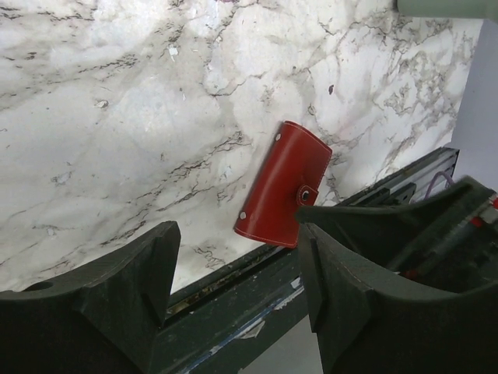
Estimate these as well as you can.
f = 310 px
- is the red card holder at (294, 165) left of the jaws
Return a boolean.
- false
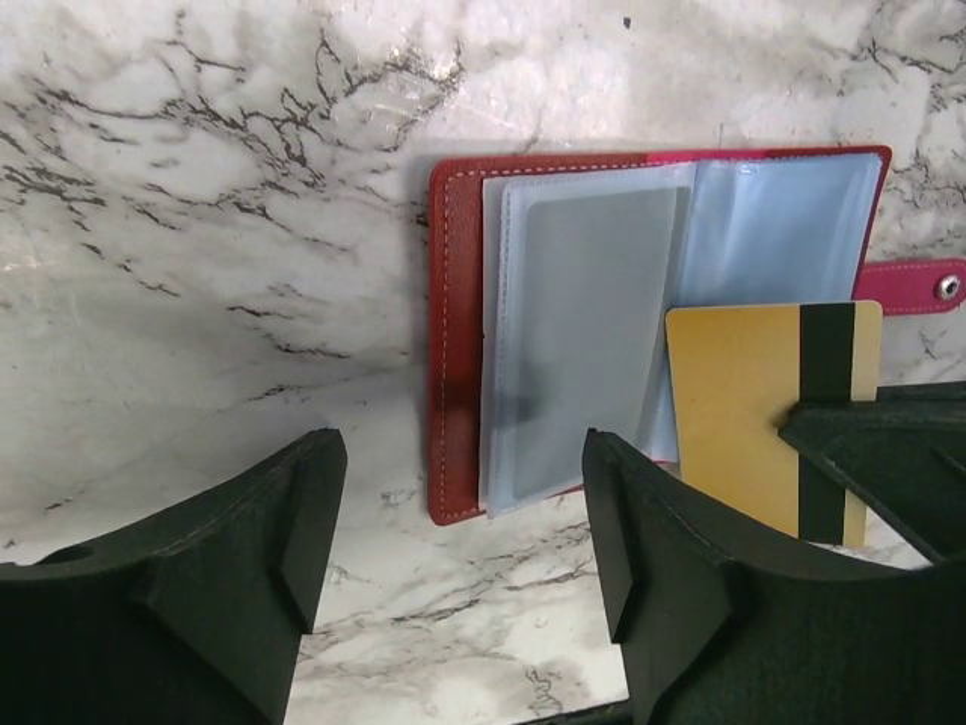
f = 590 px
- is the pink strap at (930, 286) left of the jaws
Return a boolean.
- false
